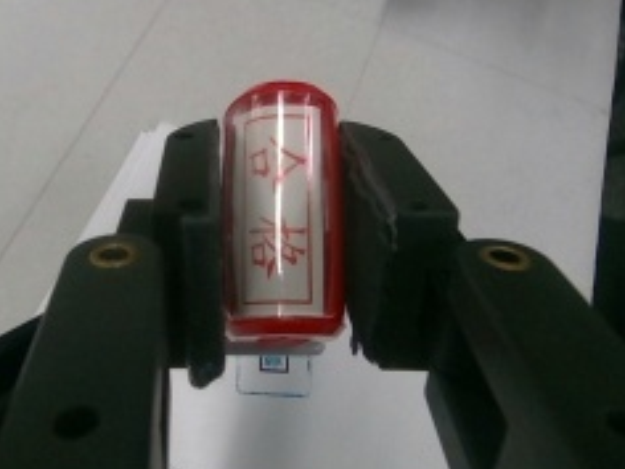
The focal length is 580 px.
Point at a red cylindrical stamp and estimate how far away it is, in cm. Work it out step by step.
Pixel: (282, 231)
Edge pixels: (278, 83), (285, 342)
Apparent size = √((285 - 278)² + (342 - 83)²) = 259 px
Real size ≈ 4.7 cm
Distance = focal length · real size / apparent size = 580 · 4.7 / 259 = 10.5 cm
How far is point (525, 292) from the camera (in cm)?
7.1
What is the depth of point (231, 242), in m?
0.103
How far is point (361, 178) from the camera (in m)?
0.096
